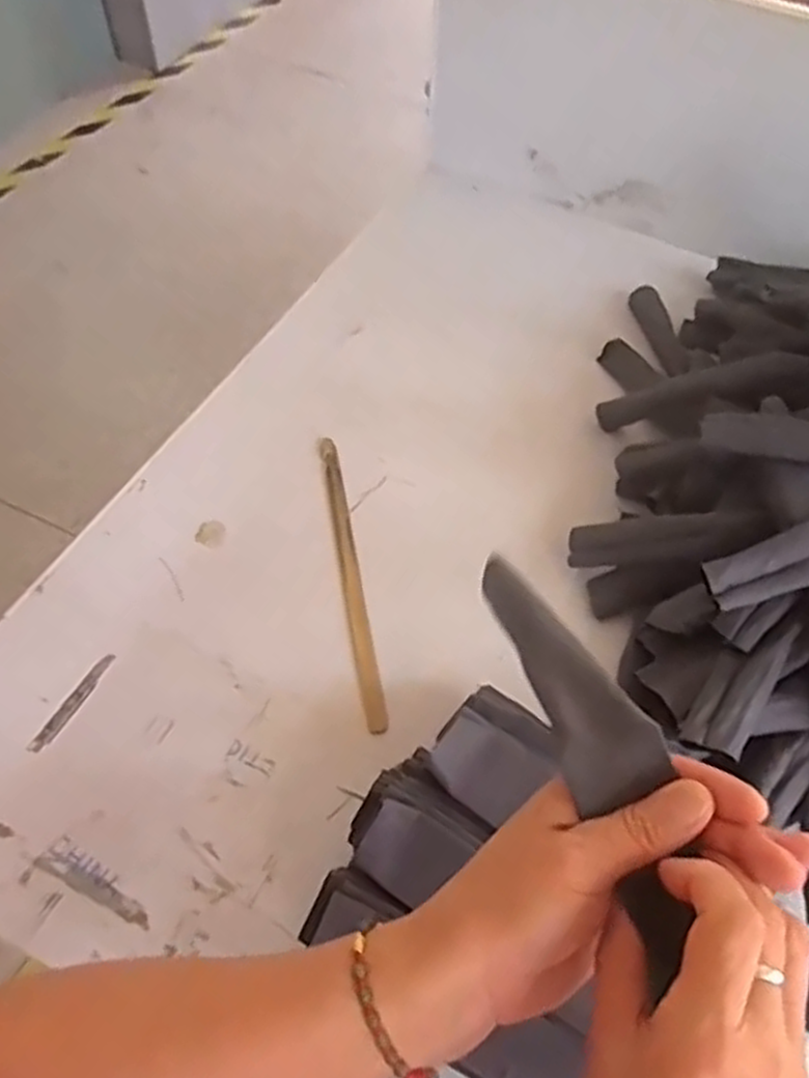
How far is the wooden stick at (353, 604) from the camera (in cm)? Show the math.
Endpoints: (323, 438), (379, 735)
Physical size ≈ 23.9 cm
Size in pixels = √((379 − 323)² + (735 − 438)²) = 302 px
Focal length ≈ 820 px
Depth = focal length × physical size / size in pixels = 820 × 23.9 / 302 = 64.9 cm
